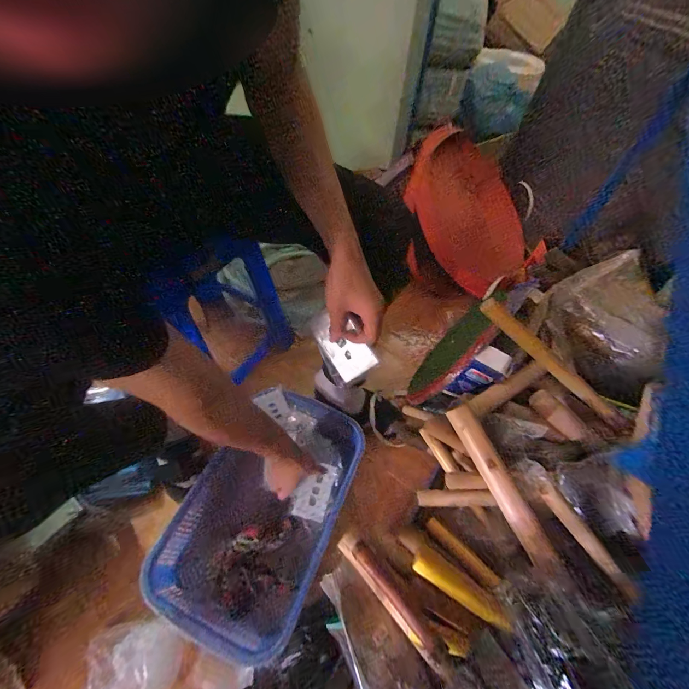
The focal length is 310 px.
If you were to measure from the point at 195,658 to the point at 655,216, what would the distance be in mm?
1223

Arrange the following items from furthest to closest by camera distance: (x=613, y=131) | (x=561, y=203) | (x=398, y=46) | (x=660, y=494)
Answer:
(x=561, y=203)
(x=613, y=131)
(x=398, y=46)
(x=660, y=494)

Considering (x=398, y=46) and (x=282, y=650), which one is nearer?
(x=282, y=650)

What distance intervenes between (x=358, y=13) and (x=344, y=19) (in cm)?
4.2

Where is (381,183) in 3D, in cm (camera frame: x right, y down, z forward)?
(12.7, -55.6, 106.4)

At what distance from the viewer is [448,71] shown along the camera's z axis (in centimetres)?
95.7

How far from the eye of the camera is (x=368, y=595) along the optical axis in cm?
50.0

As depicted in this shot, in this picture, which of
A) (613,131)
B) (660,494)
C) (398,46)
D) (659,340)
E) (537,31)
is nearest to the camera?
(660,494)

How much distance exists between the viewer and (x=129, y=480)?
0.684 metres

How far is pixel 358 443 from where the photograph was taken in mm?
718

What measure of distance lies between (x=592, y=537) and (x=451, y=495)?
0.628 ft

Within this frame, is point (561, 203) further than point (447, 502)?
Yes

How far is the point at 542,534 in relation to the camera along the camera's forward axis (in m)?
0.466

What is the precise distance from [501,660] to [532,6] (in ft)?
7.597

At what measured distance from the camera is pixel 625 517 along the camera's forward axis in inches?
18.65

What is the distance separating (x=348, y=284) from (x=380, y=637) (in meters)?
0.526

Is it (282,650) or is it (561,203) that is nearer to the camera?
(282,650)

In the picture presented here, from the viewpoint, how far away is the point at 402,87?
0.809 meters

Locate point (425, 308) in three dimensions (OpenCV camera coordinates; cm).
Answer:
(28.2, -12.5, 107.8)

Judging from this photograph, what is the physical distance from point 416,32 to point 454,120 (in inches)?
14.04

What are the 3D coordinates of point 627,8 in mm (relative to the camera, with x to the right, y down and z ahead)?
(741, -880, 807)

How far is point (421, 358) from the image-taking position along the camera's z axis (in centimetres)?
98.3

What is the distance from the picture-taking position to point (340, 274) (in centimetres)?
43.2
